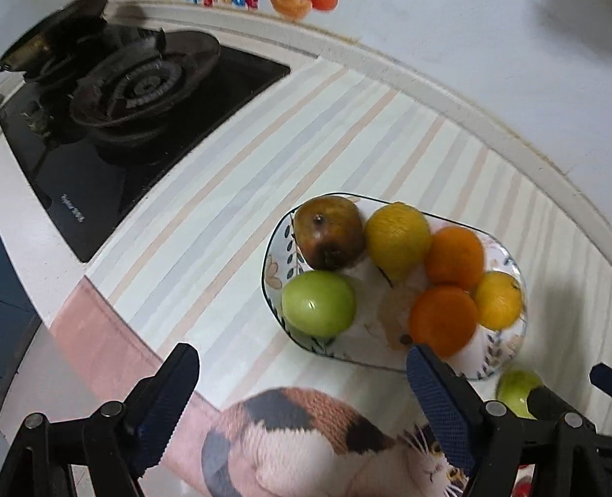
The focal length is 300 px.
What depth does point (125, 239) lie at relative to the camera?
0.979ft

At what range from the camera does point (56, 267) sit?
0.922 ft

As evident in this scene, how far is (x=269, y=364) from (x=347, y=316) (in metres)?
0.089

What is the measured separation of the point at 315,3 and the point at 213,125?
0.256 metres

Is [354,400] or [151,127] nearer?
[354,400]

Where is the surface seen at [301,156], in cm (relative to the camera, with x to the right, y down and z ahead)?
(-0.5, -10.9, 34.7)

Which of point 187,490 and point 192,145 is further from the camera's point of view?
point 192,145

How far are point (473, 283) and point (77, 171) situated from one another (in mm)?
506

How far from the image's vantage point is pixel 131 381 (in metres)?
0.242

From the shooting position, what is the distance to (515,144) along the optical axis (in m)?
0.339

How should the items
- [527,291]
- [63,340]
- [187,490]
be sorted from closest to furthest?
1. [187,490]
2. [63,340]
3. [527,291]

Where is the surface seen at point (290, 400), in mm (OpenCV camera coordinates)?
(-13, 136, 247)

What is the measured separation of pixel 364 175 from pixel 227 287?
0.197 m

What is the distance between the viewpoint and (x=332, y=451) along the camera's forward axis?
0.753 feet

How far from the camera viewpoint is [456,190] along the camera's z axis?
1.119 feet

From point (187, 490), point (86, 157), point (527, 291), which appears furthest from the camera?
point (86, 157)

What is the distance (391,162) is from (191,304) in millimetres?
278

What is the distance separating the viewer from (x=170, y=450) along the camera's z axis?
8.66 inches

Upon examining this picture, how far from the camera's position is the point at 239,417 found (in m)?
0.239

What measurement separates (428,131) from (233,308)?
340mm

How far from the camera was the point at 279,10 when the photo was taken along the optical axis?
39.7 cm

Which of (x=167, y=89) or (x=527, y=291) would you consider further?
(x=167, y=89)

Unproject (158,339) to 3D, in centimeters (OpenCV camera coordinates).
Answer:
(-14.4, 8.7, 26.1)
